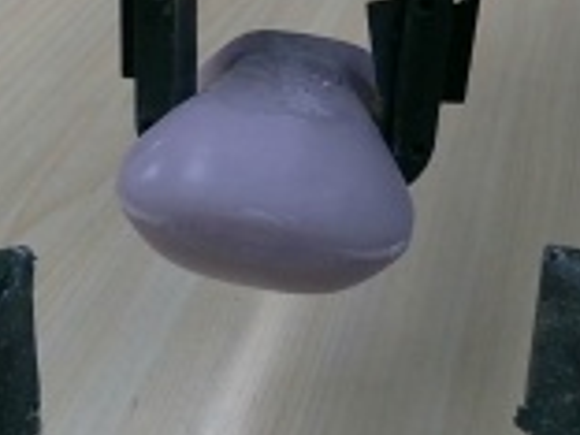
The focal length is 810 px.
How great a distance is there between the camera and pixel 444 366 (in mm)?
229

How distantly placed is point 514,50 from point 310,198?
0.25m

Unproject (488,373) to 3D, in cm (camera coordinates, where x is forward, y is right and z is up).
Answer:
(22.7, 5.4, -4.3)

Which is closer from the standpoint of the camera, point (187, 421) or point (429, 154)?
point (429, 154)

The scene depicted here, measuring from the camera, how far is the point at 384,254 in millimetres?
141

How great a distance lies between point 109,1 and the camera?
0.41 meters

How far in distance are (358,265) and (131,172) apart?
43 millimetres

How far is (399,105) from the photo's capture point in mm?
157

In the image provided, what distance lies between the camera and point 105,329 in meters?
0.24

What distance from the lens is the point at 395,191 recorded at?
5.71 inches

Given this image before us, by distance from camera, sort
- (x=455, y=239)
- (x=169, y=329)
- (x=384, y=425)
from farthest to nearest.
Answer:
(x=455, y=239) → (x=169, y=329) → (x=384, y=425)

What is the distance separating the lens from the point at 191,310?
24.5cm

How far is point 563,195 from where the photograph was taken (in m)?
0.28

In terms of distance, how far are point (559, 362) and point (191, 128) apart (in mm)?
76

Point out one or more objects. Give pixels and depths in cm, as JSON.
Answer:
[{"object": "bar", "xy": [269, 176], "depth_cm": 13.7}]

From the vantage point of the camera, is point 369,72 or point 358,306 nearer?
point 369,72

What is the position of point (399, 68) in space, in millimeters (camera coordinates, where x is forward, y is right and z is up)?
(154, 20, 28)

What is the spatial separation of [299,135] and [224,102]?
1.7cm
